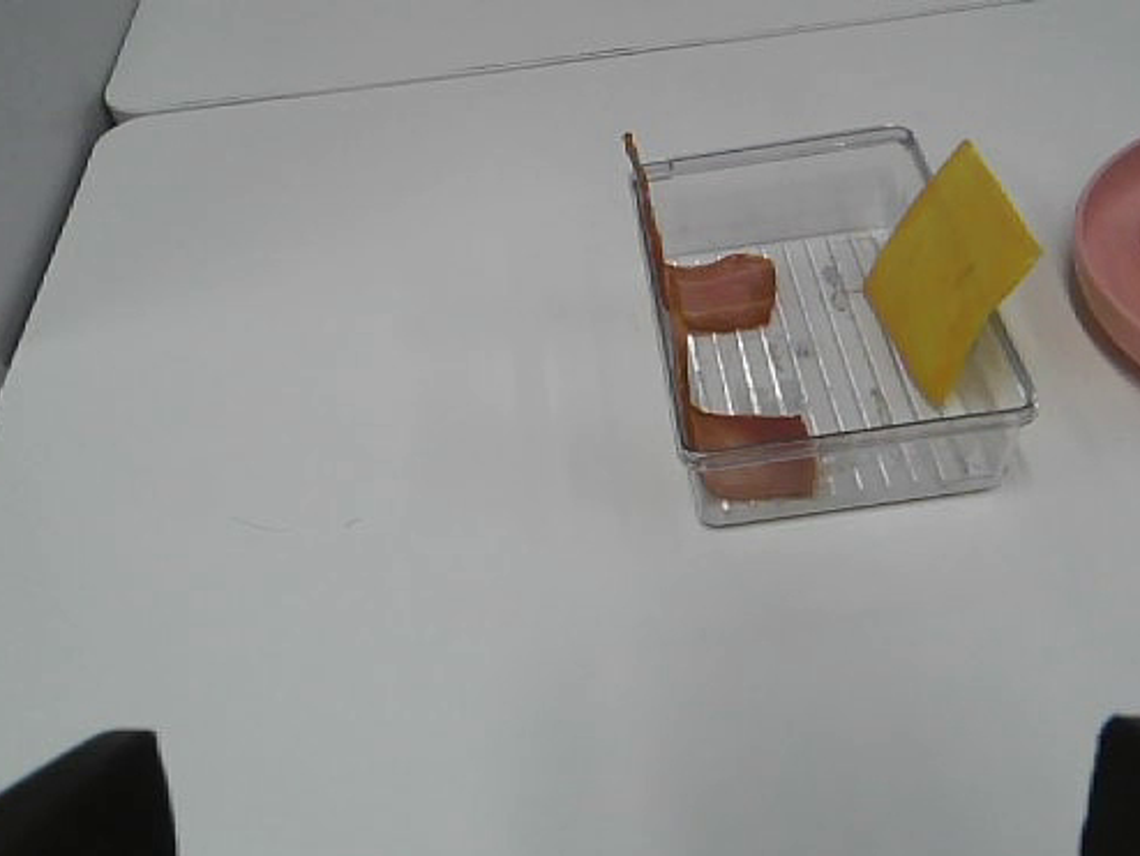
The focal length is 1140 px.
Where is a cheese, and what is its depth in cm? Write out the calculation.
Pixel: (963, 248)
Endpoints: (898, 348), (1002, 187)
Size in the image = √((1002 - 898)² + (348 - 187)²) = 192 px
Real size ≈ 7.9 cm
Distance from the camera = focal length × real size / size in the image = 1140 × 7.9 / 192 = 46.9 cm
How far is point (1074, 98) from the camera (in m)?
0.625
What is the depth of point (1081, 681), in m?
0.398
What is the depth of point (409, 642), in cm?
43.2
